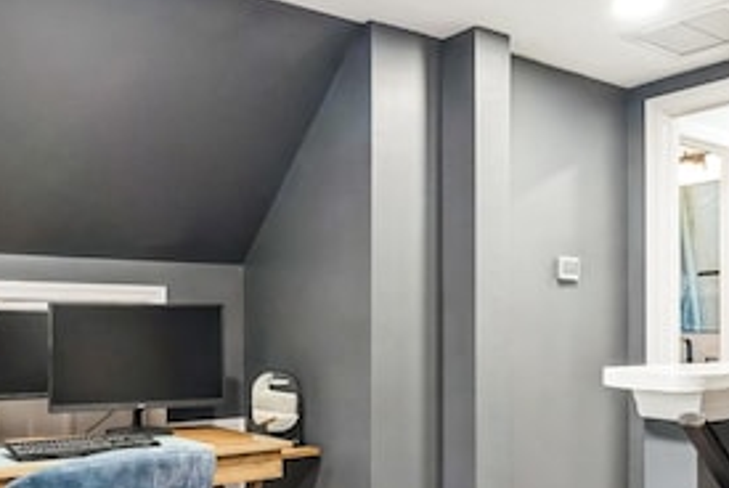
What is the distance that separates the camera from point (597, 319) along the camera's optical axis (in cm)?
388

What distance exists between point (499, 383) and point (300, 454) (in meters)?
0.80

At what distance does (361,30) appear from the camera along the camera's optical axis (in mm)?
3180

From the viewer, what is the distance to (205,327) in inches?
129

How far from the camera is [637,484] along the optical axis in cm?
391

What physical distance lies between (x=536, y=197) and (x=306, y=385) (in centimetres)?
128

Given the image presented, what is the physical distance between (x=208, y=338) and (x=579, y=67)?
2.01 metres

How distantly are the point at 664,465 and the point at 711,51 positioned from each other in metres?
2.22

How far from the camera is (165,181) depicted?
3.29m

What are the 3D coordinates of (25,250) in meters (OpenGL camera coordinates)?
(-1.32, -0.03, -3.18)

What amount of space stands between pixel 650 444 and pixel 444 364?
135cm

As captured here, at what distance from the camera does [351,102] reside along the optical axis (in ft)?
10.6

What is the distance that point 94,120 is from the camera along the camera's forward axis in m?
2.98

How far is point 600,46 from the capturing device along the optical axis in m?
3.51

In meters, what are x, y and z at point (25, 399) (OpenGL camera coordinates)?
(-1.23, -0.56, -2.96)

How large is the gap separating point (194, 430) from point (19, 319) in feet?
2.70

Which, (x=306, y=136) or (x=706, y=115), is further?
(x=706, y=115)

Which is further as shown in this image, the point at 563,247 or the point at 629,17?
the point at 563,247

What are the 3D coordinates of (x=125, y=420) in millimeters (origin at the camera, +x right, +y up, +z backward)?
(-982, -726, -3358)

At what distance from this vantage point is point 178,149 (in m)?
3.22
